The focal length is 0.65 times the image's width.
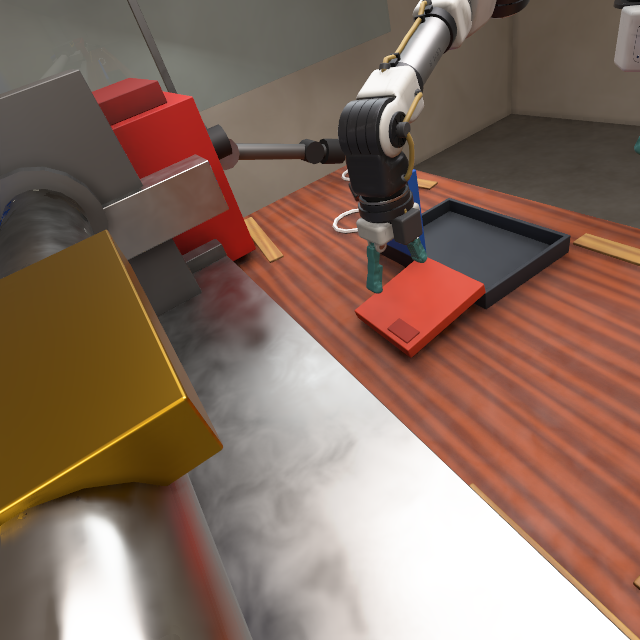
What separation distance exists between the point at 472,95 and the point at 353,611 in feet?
11.220

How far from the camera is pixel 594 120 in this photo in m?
2.810

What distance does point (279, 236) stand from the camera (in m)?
1.068

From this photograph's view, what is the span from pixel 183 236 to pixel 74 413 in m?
0.770

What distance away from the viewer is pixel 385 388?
61.4 centimetres

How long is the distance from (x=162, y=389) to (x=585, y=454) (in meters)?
0.478

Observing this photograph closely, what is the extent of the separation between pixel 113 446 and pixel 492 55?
3.616 m

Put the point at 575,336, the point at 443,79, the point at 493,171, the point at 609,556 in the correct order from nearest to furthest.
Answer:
the point at 609,556
the point at 575,336
the point at 493,171
the point at 443,79

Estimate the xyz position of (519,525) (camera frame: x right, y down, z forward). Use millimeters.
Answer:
(205, 211, 434)

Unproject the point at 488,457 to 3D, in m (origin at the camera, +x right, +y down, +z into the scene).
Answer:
(0.198, 0.161, 0.497)

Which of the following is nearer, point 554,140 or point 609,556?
point 609,556

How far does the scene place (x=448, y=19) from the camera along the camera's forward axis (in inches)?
19.85

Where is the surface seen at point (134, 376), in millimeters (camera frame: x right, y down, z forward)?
(-86, 26, 196)

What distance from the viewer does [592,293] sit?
2.121ft

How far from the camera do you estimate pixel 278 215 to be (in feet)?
3.821

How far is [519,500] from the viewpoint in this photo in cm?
45.2

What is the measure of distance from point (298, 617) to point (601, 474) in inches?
13.46

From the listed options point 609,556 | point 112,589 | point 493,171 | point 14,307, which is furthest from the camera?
point 493,171

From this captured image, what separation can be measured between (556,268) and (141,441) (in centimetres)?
72.5

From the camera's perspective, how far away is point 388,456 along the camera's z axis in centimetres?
45.4

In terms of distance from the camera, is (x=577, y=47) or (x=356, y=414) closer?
(x=356, y=414)

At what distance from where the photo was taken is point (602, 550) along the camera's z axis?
400mm
